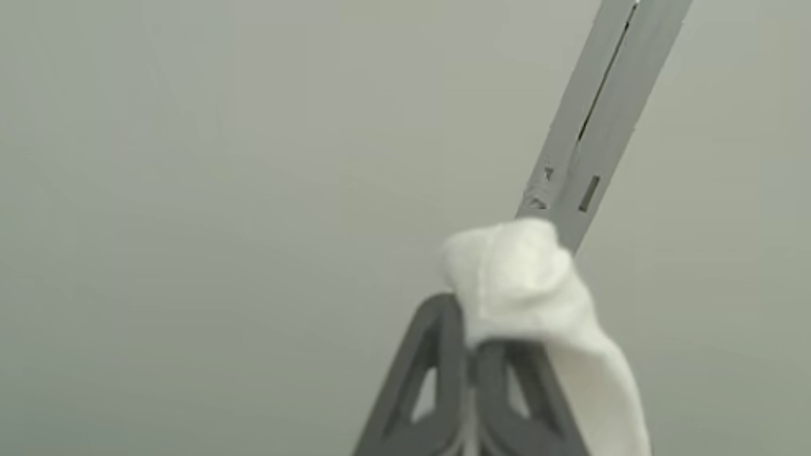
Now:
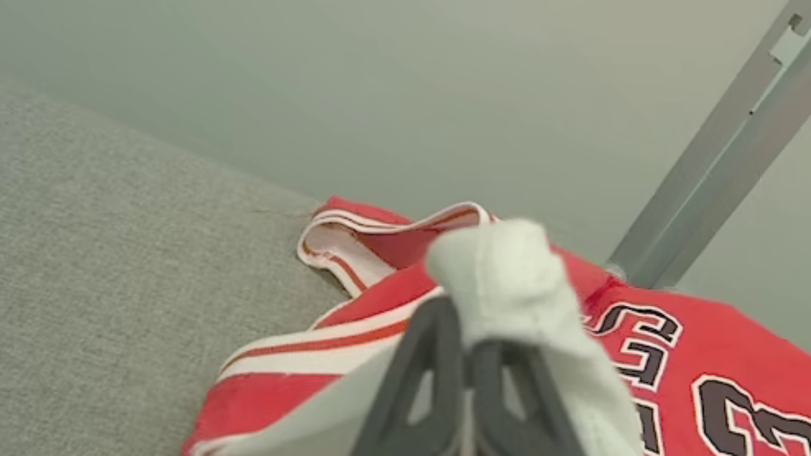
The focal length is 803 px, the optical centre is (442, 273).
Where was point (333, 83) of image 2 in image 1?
[123, 336]
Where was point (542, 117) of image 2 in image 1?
[339, 317]
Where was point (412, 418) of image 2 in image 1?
on the gripper
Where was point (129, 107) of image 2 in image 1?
out of view
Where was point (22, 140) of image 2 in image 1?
out of view
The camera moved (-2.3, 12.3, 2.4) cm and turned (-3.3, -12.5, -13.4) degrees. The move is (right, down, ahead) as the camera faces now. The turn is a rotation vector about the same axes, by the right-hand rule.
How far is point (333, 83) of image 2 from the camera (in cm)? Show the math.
Match in image 1: (123, 336)
Lens distortion: small
Corrected for the turn = (123, 336) rotated by (3.3, 12.5, 13.4) degrees = (311, 236)
Parallax in y = 236 − 83 = 153 px
Pixels from centre = 236 − 273 = -37 px
Depth = (focal length × move down − pixels from centre × move ahead) ÷ parallax = (803 × 12.3 − (-37) × 2.4) ÷ 153 = (9876.9 − (-88.8)) ÷ 153 = 9965.7 ÷ 153 = 65.1 cm
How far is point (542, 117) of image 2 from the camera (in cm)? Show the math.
Match in image 1: (339, 317)
Lens distortion: small
Corrected for the turn = (339, 317) rotated by (3.3, 12.5, 13.4) degrees = (511, 266)
Parallax in y = 266 − 117 = 149 px
Pixels from centre = 266 − 273 = -7 px
Depth = (focal length × move down − pixels from centre × move ahead) ÷ parallax = (803 × 12.3 − (-7) × 2.4) ÷ 149 = (9876.9 − (-16.8)) ÷ 149 = 9893.7 ÷ 149 = 66.4 cm
